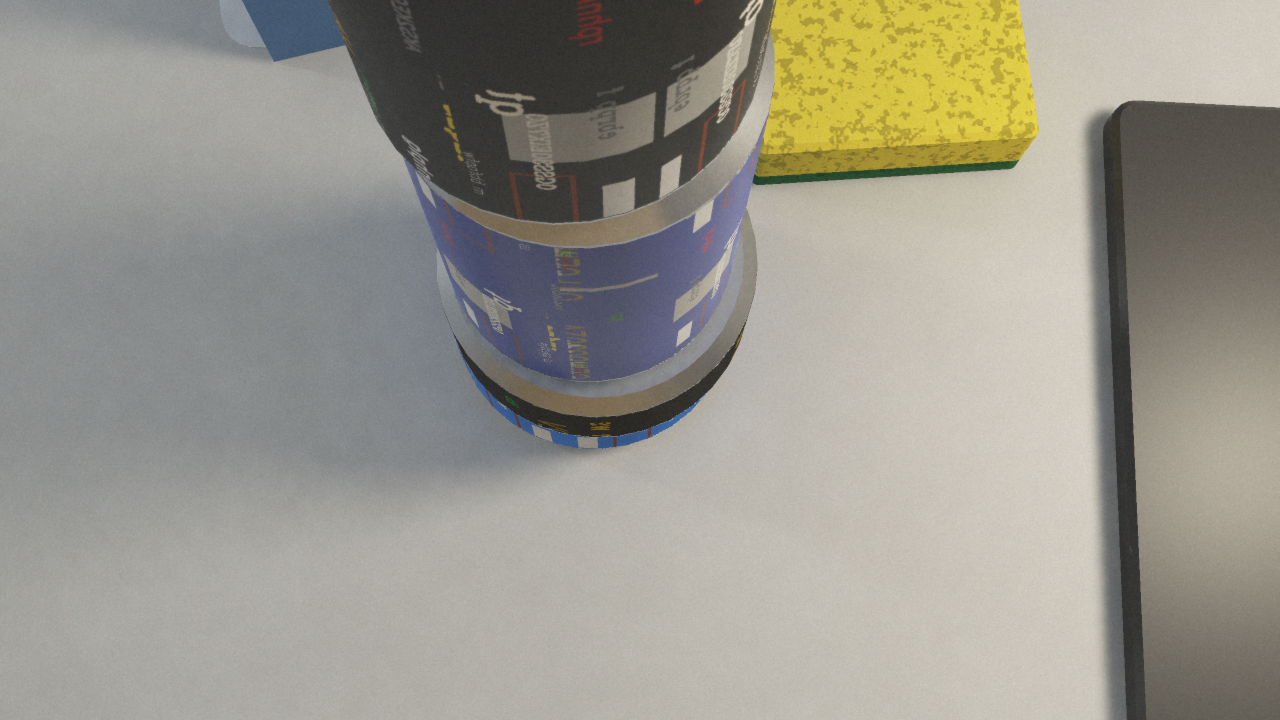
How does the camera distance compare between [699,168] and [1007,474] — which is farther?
[1007,474]

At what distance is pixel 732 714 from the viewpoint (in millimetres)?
400

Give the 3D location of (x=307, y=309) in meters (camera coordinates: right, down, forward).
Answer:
(-0.103, -0.016, 0.429)

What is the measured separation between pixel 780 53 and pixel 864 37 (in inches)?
1.05

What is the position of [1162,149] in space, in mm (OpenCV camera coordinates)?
(164, -66, 434)

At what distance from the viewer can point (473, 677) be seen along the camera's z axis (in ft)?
1.318

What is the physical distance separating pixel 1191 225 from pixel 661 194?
251 millimetres

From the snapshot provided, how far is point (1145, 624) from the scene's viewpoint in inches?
15.60

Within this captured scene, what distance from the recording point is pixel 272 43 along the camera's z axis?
0.439 meters

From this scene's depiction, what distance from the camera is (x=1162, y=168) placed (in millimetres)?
432

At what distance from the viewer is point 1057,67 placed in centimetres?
45.4

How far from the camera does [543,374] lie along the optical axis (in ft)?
1.144

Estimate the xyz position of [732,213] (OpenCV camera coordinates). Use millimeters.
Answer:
(19, -30, 278)

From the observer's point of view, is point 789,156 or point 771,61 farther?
point 789,156

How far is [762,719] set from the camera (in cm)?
40.0

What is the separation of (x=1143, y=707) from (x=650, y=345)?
0.606 feet

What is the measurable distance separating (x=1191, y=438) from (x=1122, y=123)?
10.2cm

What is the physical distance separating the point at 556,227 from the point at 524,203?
1.5cm

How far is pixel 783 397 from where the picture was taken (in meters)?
0.424

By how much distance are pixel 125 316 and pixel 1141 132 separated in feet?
1.060
